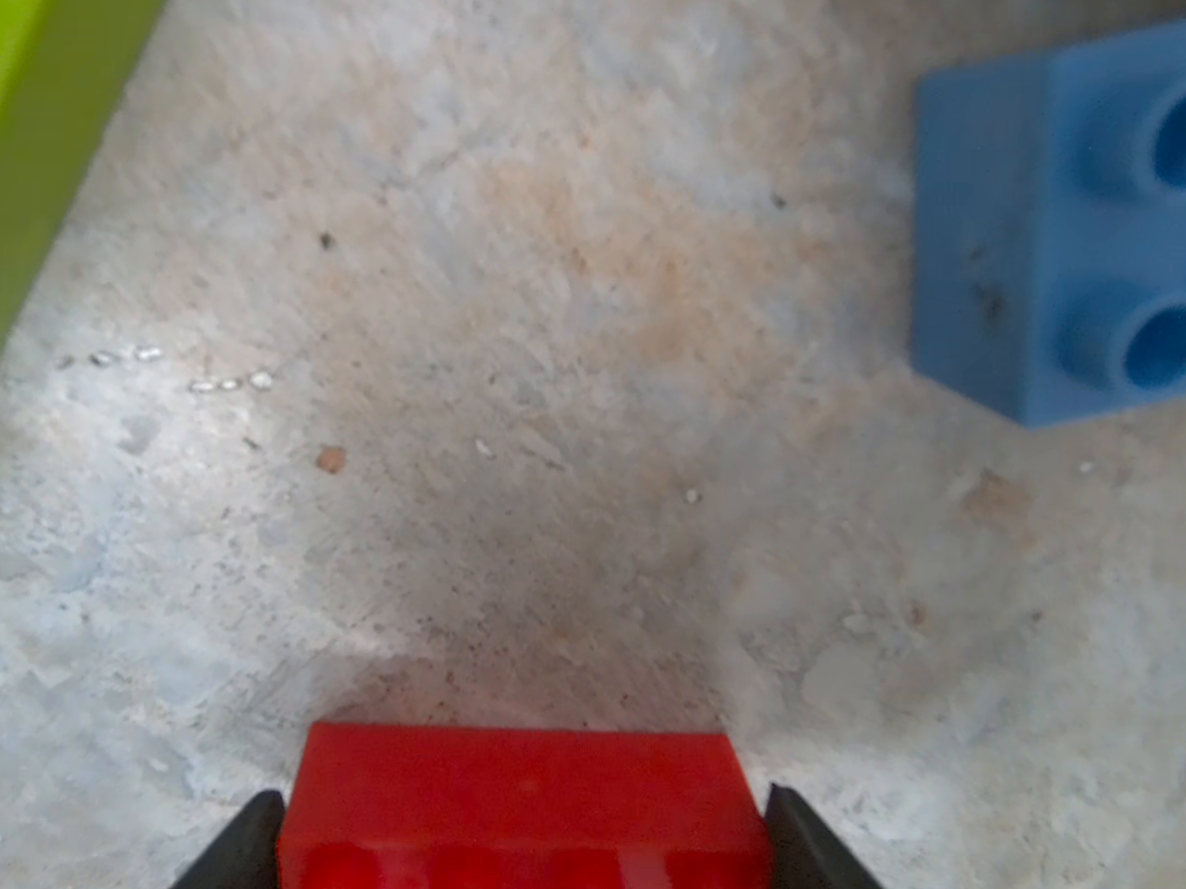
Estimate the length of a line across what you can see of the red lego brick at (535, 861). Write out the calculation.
True size: about 6.0 cm
Edges: (279, 861), (769, 861)
Apparent size = 769 - 279 = 490 px
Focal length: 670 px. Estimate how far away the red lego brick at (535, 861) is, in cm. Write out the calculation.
Distance = focal length * true size / apparent size = 670 * 6.0 / 490 = 8.2 cm
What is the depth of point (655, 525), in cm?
9.2
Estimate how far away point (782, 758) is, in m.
0.108
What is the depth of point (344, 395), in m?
0.085
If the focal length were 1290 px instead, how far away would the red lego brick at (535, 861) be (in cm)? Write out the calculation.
Distance = focal length * true size / apparent size = 1290 * 6.0 / 490 = 15.8 cm
